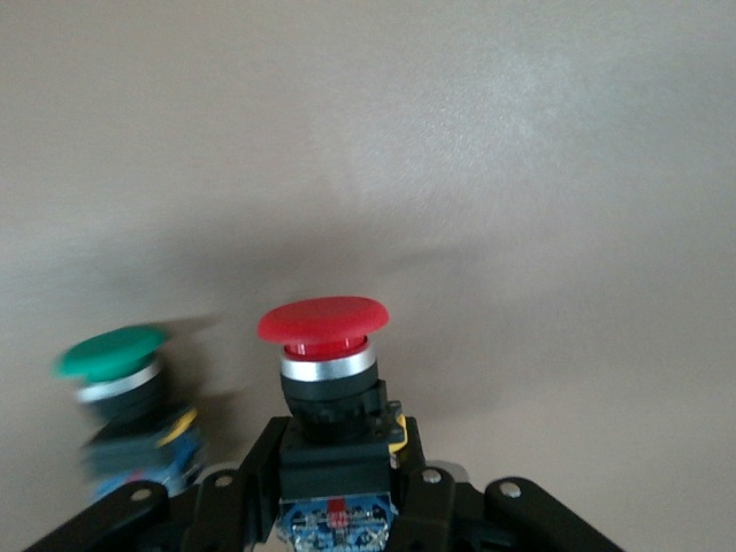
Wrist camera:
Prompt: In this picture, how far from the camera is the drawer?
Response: not in the image

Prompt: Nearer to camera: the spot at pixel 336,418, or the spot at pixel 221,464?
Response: the spot at pixel 336,418

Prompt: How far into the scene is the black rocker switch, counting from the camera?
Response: black rocker switch not found

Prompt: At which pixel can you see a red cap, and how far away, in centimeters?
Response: 322,322, 13.1 cm

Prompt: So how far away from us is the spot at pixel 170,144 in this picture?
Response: 19.1 cm

